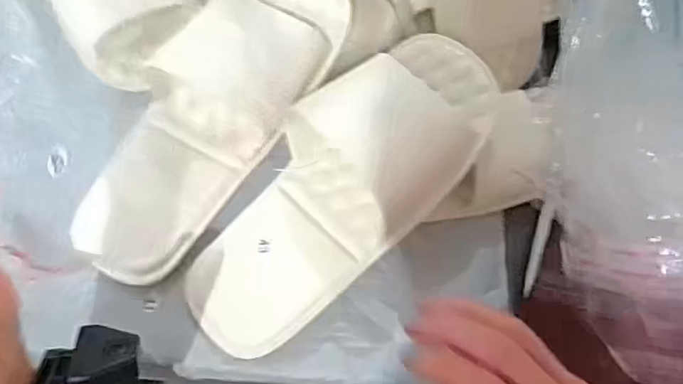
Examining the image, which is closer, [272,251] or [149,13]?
[272,251]

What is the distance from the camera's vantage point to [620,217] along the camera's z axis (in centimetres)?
34.3

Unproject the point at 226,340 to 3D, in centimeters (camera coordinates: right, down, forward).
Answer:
(-7.7, 10.0, 34.4)

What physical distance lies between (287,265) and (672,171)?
0.275 m

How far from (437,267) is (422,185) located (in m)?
0.071

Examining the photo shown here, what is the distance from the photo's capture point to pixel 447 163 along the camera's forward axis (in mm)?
355

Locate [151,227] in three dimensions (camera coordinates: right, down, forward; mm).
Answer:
(-138, 26, 371)

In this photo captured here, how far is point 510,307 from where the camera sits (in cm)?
37.5

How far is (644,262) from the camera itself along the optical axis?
324 mm

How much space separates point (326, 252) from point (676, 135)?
0.903 ft

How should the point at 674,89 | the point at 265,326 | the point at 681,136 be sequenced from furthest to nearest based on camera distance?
1. the point at 674,89
2. the point at 681,136
3. the point at 265,326

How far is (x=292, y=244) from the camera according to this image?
361 millimetres

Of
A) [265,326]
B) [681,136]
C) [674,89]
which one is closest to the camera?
[265,326]

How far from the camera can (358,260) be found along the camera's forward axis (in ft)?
1.154

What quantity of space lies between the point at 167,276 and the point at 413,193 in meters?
0.184

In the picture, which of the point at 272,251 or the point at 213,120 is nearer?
the point at 272,251

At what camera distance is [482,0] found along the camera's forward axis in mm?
415

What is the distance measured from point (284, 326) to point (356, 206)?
0.311ft

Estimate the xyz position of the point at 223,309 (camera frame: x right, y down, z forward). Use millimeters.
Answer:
(-81, 81, 352)

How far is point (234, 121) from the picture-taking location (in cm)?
40.1

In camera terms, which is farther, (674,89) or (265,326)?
(674,89)

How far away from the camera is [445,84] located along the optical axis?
387 millimetres

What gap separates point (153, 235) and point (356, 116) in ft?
0.555
